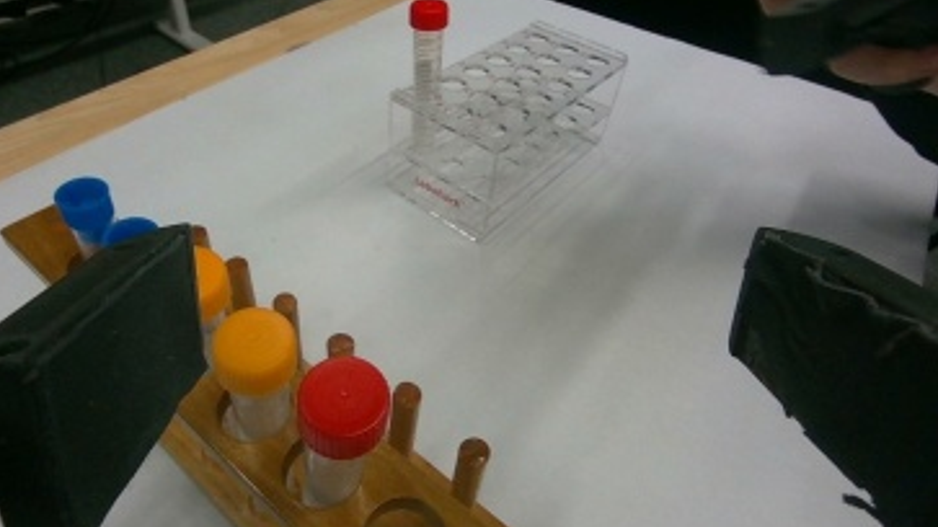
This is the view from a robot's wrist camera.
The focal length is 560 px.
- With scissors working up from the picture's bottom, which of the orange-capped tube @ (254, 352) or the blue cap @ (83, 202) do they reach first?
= the orange-capped tube
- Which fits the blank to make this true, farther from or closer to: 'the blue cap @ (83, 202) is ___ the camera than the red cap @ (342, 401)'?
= farther from
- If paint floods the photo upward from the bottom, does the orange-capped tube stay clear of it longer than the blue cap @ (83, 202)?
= no
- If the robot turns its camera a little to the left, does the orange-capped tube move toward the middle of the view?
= yes
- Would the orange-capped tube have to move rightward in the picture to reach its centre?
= yes
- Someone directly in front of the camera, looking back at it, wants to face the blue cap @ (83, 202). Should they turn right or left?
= right
